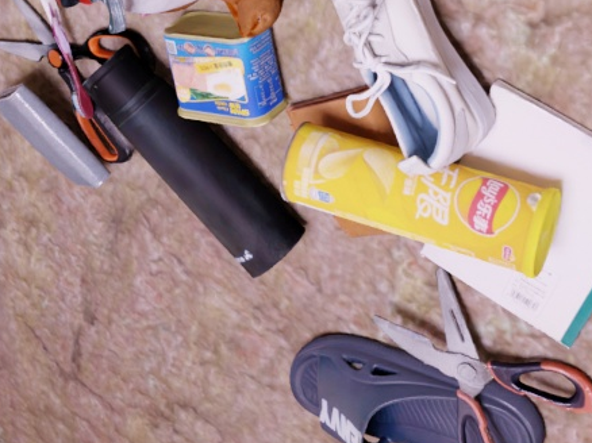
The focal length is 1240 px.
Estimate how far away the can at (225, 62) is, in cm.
109.4
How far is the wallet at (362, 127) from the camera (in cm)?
107.1
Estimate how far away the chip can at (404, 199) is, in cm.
98.6
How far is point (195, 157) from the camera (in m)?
1.133
